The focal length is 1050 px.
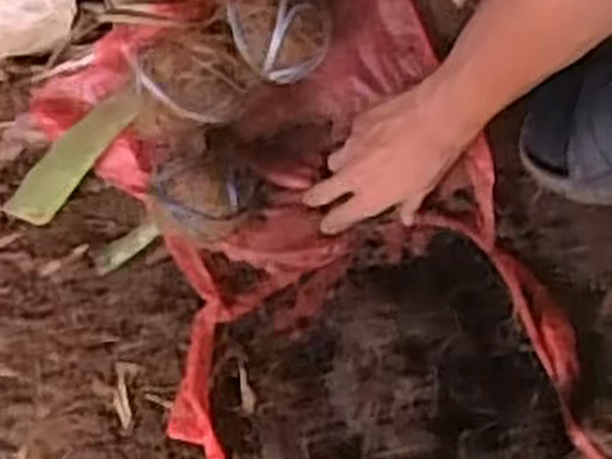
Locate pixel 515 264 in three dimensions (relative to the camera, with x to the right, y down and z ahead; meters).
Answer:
(0.166, 0.028, 0.830)

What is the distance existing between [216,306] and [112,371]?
99mm

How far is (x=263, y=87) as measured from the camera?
2.785 feet

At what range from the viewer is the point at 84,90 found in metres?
0.88

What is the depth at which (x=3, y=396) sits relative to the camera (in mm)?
864

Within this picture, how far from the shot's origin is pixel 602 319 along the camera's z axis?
2.656 feet

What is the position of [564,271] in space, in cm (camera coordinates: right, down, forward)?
(20.5, 3.3, 82.7)

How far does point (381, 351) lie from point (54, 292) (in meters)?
0.28

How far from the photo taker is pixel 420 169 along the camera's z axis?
73.0cm

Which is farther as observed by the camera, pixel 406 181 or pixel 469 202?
pixel 469 202

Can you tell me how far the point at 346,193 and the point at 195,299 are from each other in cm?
16.4

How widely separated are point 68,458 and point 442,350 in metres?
0.31

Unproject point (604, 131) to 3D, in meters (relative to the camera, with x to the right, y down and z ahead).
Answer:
(0.226, -0.074, 0.784)

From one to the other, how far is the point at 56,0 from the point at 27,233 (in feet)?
0.64

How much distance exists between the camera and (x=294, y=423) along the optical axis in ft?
2.62

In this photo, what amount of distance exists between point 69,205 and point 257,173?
16.5 centimetres

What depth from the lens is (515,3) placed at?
21.50 inches

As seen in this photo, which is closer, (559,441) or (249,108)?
(559,441)

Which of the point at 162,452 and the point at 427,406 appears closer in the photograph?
the point at 427,406

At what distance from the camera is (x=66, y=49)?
0.88m

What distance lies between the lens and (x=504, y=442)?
75.1 centimetres
